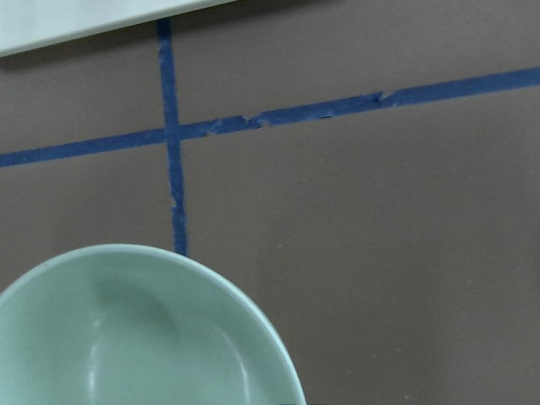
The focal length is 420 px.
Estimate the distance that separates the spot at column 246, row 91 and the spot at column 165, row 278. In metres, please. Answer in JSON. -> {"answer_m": 0.135}
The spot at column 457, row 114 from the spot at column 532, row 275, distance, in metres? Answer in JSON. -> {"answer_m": 0.093}
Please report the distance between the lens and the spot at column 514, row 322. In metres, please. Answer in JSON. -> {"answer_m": 0.220}
